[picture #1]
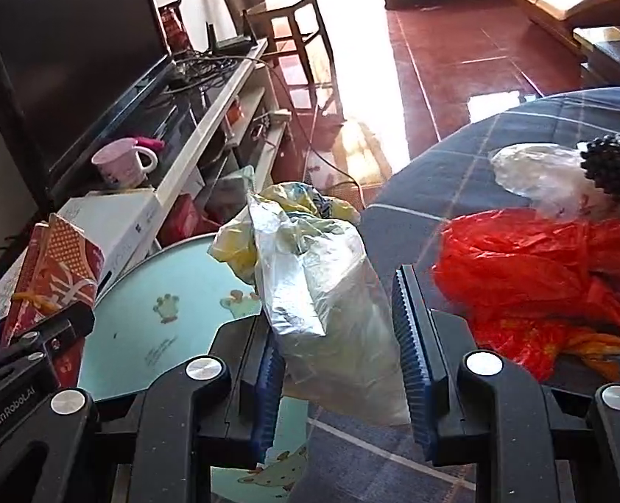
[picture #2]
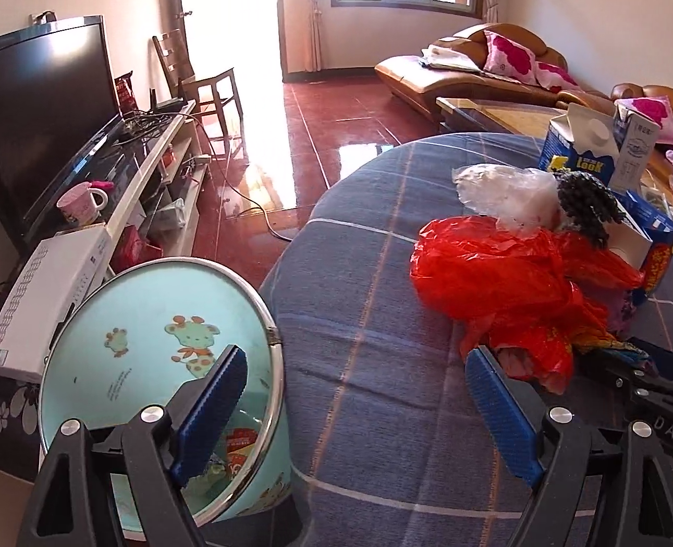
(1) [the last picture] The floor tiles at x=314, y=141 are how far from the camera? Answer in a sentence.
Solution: The estimated depth of the floor tiles at x=314, y=141 from the camera is 187.3 centimeters.
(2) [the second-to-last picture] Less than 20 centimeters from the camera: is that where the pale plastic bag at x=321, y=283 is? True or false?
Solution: True
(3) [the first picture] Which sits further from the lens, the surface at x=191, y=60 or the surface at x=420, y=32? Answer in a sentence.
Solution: Of the surface at x=420, y=32 and the surface at x=191, y=60, the more distant from the viewpoint is the surface at x=420, y=32.
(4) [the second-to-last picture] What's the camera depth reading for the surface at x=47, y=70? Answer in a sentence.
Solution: The z-distance from the camera to the surface at x=47, y=70 is 76.8 centimeters.
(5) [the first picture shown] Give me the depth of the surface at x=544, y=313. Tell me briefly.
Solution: The surface at x=544, y=313 is at a depth of 22.7 centimeters.
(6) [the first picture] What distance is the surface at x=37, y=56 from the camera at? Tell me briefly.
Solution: The camera depth at the surface at x=37, y=56 is 73.5 centimeters.
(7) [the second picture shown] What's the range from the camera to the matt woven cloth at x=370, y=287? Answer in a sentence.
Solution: Judging by eye, the matt woven cloth at x=370, y=287 is 21.3 centimeters from the camera.
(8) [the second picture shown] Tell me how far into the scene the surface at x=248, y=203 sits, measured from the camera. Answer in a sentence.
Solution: The picture puts the surface at x=248, y=203 at a depth of 143.2 centimeters.
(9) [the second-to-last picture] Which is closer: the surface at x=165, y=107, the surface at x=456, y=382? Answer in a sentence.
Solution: Comparing the surface at x=165, y=107 and the surface at x=456, y=382, the smaller distance from the camera belongs to the surface at x=456, y=382.
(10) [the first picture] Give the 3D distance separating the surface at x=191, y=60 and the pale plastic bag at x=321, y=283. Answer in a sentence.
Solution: As the crow flies, the surface at x=191, y=60 to the pale plastic bag at x=321, y=283 is 156.8 centimeters.
